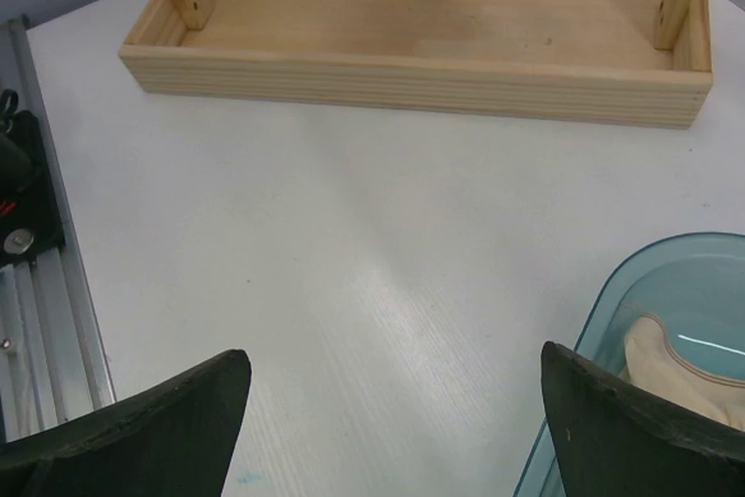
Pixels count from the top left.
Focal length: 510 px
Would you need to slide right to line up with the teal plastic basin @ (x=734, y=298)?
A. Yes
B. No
A
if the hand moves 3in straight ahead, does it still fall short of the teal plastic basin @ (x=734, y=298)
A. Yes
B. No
A
